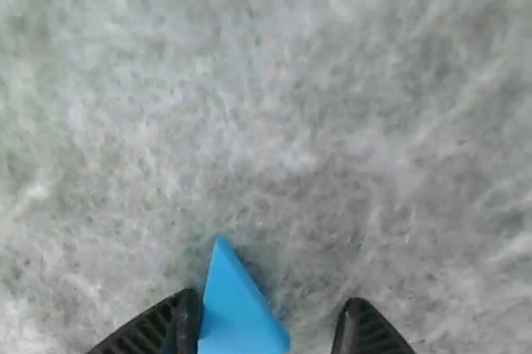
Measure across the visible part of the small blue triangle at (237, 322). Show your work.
Physical size ≈ 2.2 cm
Endpoints: (202, 315), (287, 333)
Apparent size = √((287 − 202)² + (333 − 315)²) = 87 px
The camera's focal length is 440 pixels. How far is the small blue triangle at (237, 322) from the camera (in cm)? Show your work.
Distance = focal length × physical size ÷ apparent size = 440 × 2.2 ÷ 87 = 11.1 cm
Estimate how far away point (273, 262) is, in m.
0.116
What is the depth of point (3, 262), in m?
0.116
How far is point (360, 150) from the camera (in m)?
0.105
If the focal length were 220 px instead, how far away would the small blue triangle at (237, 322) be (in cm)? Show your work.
Distance = focal length × physical size ÷ apparent size = 220 × 2.2 ÷ 87 = 5.6 cm
